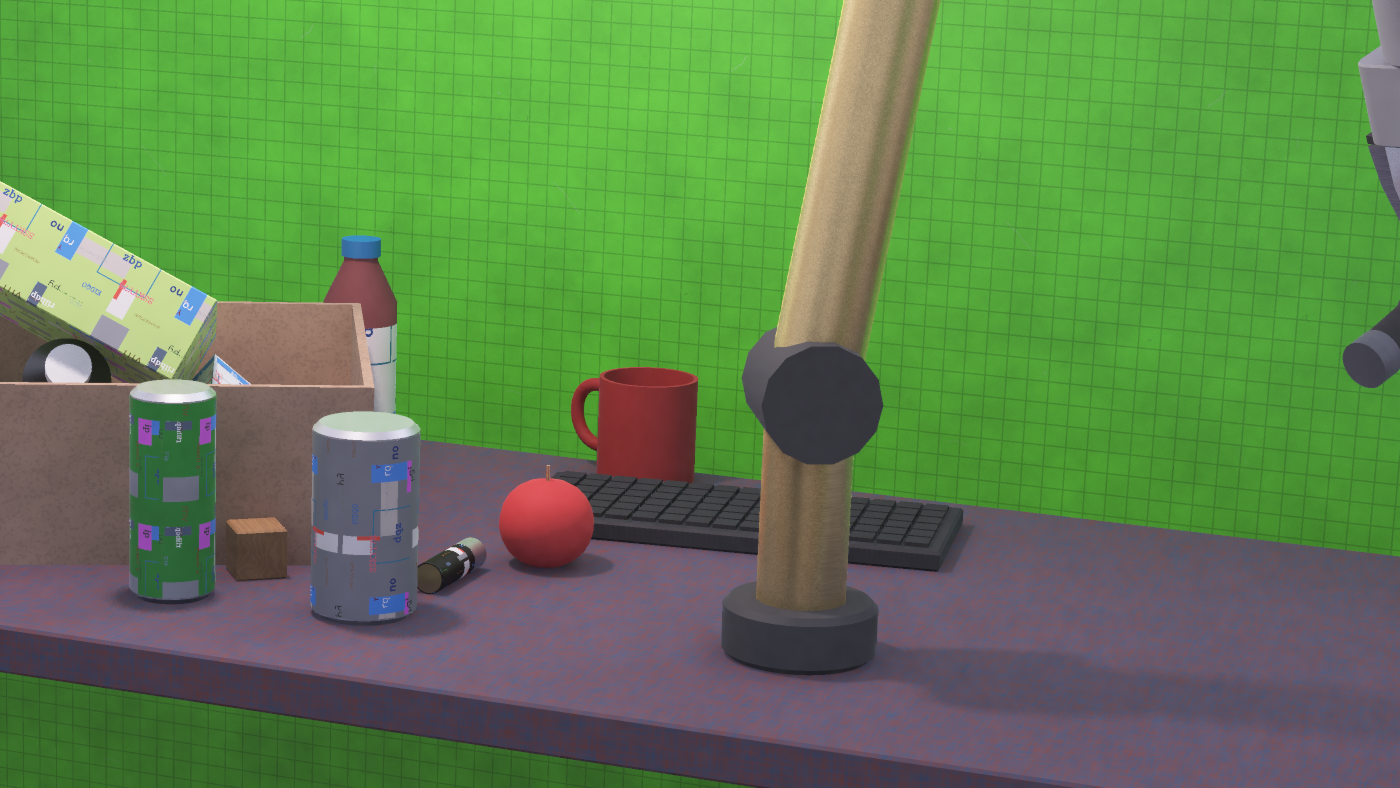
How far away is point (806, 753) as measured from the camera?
5.345ft

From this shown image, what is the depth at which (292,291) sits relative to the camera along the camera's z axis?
8.372 ft

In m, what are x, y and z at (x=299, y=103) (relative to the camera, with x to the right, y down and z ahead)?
(-0.341, -0.248, 2.516)

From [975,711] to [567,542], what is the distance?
352mm

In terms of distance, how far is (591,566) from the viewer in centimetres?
196.8

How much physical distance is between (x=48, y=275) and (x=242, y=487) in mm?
188

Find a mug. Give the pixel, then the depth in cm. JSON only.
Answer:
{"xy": [641, 422], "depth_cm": 216.2}

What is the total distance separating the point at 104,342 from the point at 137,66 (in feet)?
2.246

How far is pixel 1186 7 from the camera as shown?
226.0 cm

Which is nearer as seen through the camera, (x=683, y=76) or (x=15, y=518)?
(x=15, y=518)

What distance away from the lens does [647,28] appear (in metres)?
2.403

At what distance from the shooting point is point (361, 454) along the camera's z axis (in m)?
1.787

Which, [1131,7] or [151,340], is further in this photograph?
[1131,7]

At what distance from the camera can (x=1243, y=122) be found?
7.423ft

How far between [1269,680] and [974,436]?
2.057 feet

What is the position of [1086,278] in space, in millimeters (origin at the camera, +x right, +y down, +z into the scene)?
(305, -91, 2325)

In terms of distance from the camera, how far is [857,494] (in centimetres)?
219.3

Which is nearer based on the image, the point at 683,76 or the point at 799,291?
the point at 799,291
